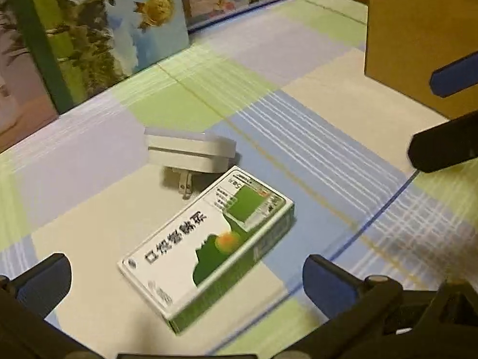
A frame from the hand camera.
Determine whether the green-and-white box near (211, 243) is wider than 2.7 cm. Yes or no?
Yes
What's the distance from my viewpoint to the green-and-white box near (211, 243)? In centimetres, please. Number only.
22.2
